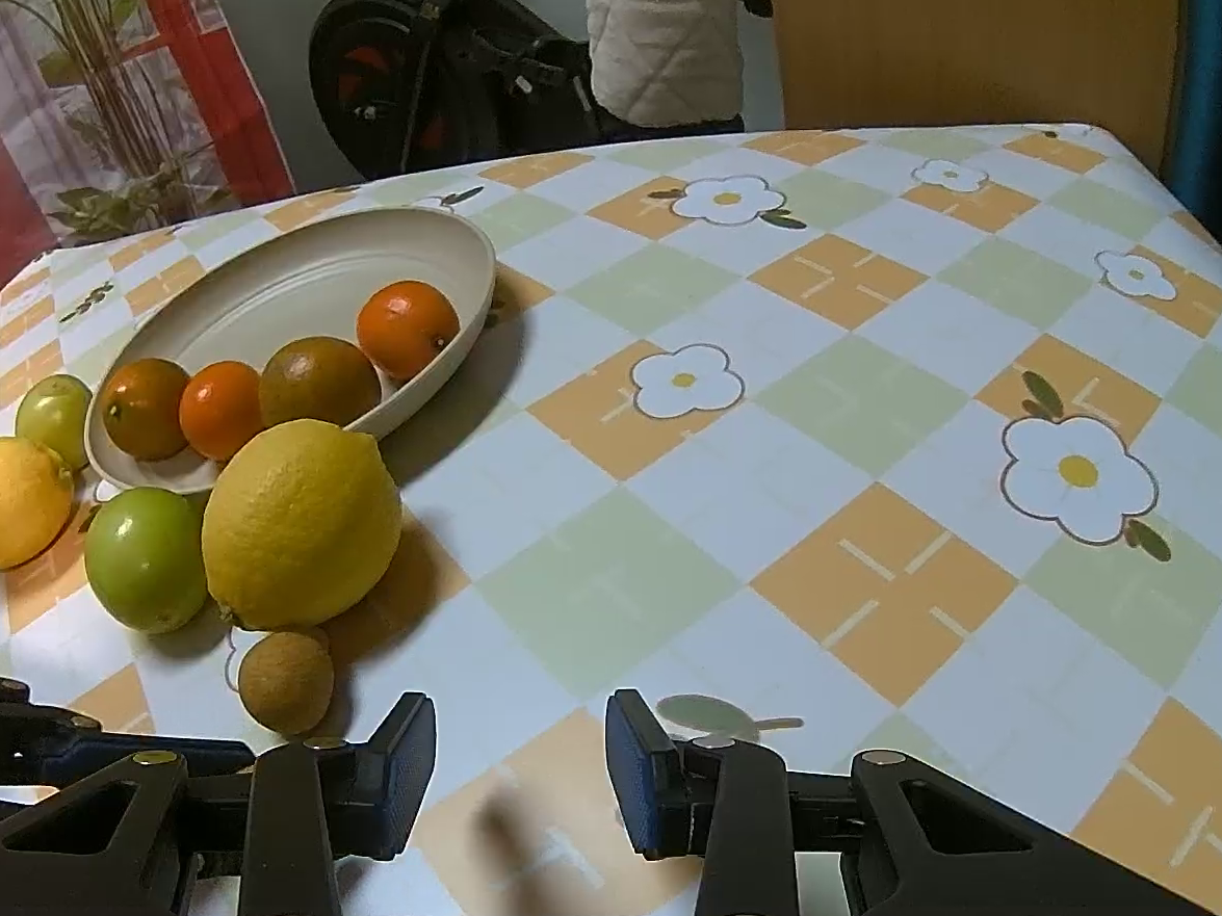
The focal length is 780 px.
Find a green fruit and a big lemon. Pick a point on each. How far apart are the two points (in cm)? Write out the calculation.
Green fruit: at (141, 553), depth ≈ 22.9 cm
Big lemon: at (304, 511), depth ≈ 20.4 cm
Difference across the image ≈ 6.5 cm
Depth difference = 22.9 - 20.4 = 2.5 cm
Total distance = √(difference across the image² + depth difference²) = √(6.5² + 2.5²) = 7.0 cm
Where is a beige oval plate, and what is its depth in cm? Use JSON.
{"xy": [309, 281], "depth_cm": 38.1}
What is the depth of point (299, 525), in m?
0.204
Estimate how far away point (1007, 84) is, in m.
0.399
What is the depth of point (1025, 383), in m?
0.230
